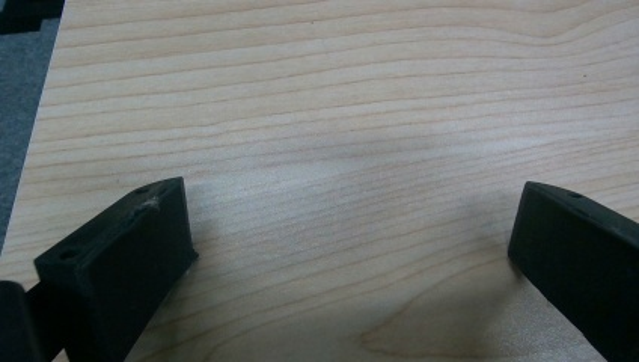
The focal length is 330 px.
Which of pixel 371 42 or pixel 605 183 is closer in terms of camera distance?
pixel 605 183

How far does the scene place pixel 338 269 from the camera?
4.00 inches

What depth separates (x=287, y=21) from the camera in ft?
0.459

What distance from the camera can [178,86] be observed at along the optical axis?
0.127 m

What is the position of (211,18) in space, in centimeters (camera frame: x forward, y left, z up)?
(14.1, 4.7, 7.0)

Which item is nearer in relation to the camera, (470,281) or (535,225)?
(535,225)

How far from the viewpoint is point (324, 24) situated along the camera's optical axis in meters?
0.139

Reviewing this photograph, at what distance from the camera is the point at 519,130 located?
118 millimetres

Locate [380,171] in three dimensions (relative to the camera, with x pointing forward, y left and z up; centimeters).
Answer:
(11.3, -2.1, 0.3)

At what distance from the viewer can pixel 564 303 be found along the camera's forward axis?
0.073m

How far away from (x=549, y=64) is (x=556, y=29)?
0.020m

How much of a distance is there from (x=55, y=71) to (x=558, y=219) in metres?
0.178

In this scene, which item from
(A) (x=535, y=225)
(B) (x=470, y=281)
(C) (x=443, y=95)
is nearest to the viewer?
(A) (x=535, y=225)

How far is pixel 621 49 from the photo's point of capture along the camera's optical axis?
133mm

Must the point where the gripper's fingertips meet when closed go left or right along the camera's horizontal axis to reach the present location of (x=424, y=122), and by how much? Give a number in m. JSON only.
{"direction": "right", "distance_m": 0.029}

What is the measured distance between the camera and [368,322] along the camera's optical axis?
0.096m

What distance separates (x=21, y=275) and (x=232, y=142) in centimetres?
7.7

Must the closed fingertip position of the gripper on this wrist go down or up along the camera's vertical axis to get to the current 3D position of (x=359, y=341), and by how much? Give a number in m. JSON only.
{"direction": "down", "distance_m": 0.039}

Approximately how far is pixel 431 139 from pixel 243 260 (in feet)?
0.252

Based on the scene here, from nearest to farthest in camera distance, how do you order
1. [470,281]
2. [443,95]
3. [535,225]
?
[535,225]
[470,281]
[443,95]

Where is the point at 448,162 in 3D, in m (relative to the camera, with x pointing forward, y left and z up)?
(0.114, -0.045, 0.007)

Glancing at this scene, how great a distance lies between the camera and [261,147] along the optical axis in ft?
0.382

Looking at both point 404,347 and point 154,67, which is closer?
point 404,347

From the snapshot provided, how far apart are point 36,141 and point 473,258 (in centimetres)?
15.7

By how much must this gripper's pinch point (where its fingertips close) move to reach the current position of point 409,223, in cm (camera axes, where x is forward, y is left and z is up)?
(-0.7, -2.0, -0.6)

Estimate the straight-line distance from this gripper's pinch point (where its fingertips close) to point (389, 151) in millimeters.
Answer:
23
